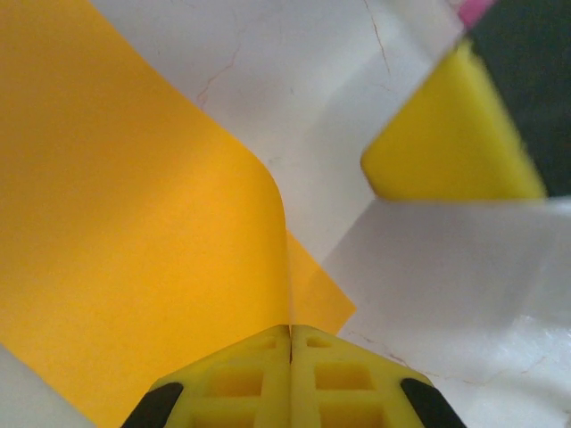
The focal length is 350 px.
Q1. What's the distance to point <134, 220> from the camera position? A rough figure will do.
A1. Seen from the camera, point <134, 220> lies at a depth of 129 millimeters.

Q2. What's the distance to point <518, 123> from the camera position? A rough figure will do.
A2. Seen from the camera, point <518, 123> lies at a depth of 63 millimeters.

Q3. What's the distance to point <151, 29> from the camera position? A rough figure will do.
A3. Seen from the camera, point <151, 29> lies at a depth of 142 millimeters.

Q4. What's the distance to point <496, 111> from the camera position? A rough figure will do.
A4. Seen from the camera, point <496, 111> lies at a depth of 64 millimeters.

